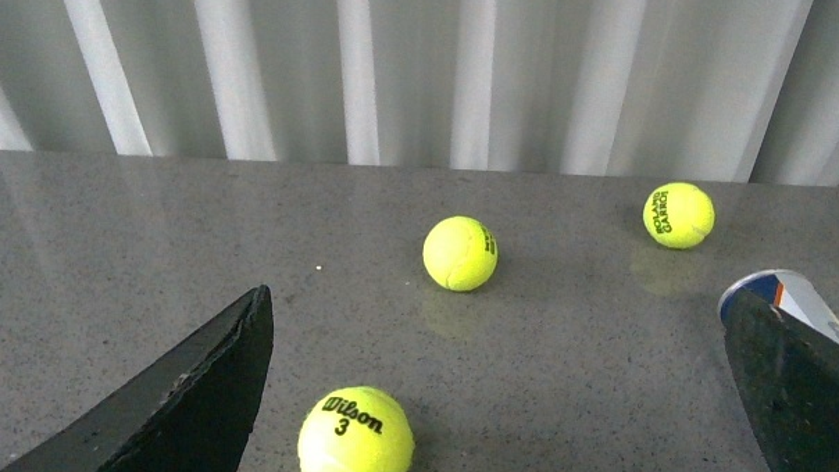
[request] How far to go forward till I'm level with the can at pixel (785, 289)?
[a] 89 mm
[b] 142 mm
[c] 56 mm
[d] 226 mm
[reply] [d]
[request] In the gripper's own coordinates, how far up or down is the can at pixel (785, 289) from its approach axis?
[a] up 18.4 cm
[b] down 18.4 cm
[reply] [b]
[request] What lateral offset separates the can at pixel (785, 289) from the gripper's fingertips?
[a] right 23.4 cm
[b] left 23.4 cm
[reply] [a]
